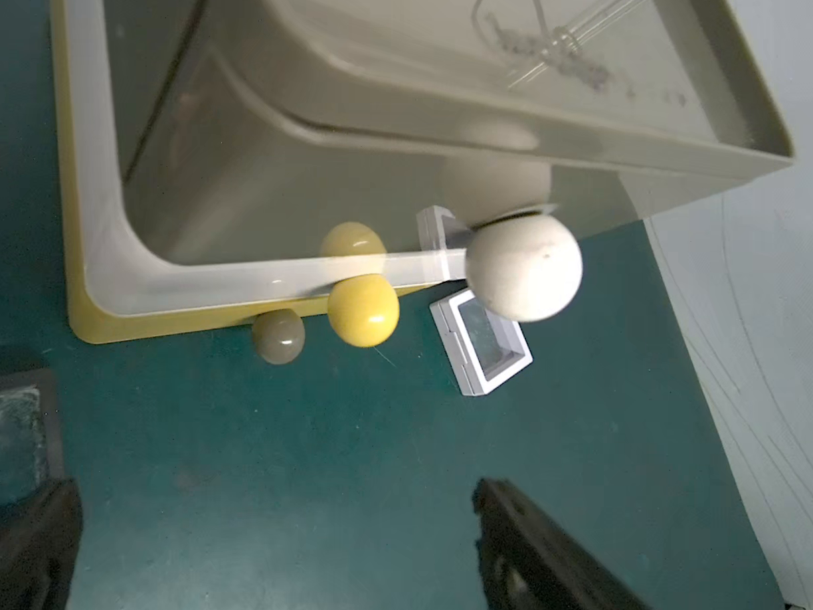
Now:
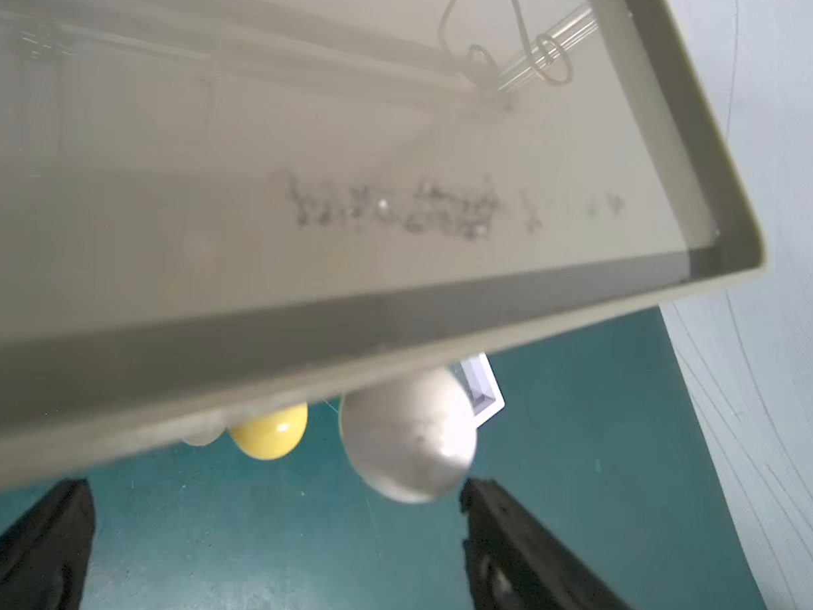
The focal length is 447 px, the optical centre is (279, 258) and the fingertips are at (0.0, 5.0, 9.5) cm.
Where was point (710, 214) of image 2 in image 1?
[745, 124]
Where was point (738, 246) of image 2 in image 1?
[767, 145]
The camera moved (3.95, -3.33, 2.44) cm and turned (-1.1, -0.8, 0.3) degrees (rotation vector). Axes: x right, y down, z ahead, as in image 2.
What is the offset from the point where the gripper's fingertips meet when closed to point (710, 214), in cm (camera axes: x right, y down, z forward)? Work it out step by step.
Match in image 1: (745, 124)
Lens distortion: small
Corrected for the turn = (745, 124) rotated by (1.1, 0.8, -0.3) degrees = (760, 110)
Shift in y = 110 - 214 = -104 px
Pixels from centre = 110 - 258 = -148 px
Depth = (focal length * move down - pixels from centre * move ahead) / shift = (447 * (-3.33) - (-148) * 2.44) / (-104) = (-1488.51 - (-361.12)) / (-104) = -1127.39 / (-104) = 10.8 cm
Right of the camera = (x - centre x) * depth / focal length = (710 - 279) * 10.8 / 447 = 10.4 cm
Down from the camera = (y - centre y) * depth / focal length = (214 - 258) * 10.8 / 447 = -1.1 cm
From the fingertips = (right, down, depth) - fingertips = (10.4, -1.1, 10.8) - (0.0, 5.0, 9.5) = (10.4, -6.1, 1.3) cm
Would closing now pinch that exact spot? no
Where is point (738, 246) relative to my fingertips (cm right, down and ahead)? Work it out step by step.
Match in image 1: (767, 145)
Lens distortion: small
Corrected for the turn = (767, 145) rotated by (1.1, 0.8, -0.3) degrees = (783, 131)
Shift in y = 131 - 246 = -115 px
Pixels from centre = 131 - 258 = -127 px
Depth = (focal length * move down - pixels from centre * move ahead) / shift = (447 * (-3.33) - (-127) * 2.44) / (-115) = (-1488.51 - (-309.88)) / (-115) = -1178.63 / (-115) = 10.2 cm
Right of the camera = (x - centre x) * depth / focal length = (738 - 279) * 10.2 / 447 = 10.5 cm
Down from the camera = (y - centre y) * depth / focal length = (246 - 258) * 10.2 / 447 = -0.3 cm
From the fingertips = (right, down, depth) - fingertips = (10.5, -0.3, 10.2) - (0.0, 5.0, 9.5) = (10.5, -5.3, 0.7) cm
Would closing now pinch that exact spot? no
